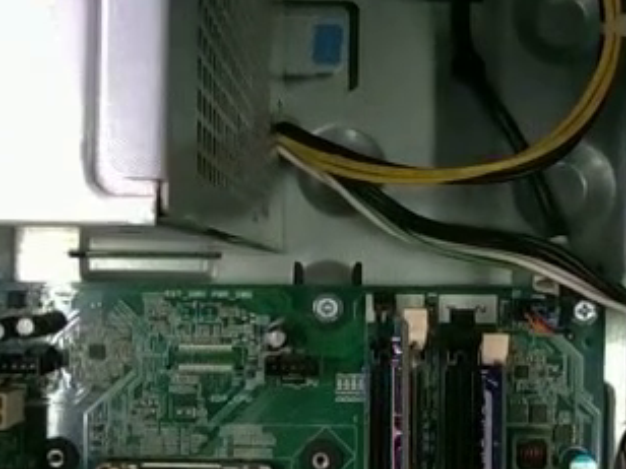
> Tell me the distance from the camera to the point at x=505, y=51.
Around 239 mm.
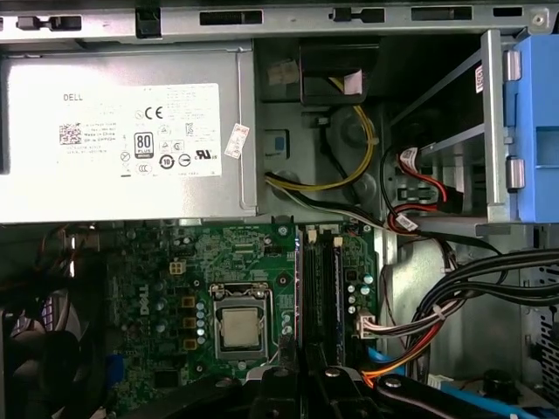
> Tell me the distance from the camera to the point at x=270, y=187.
Around 310 mm.
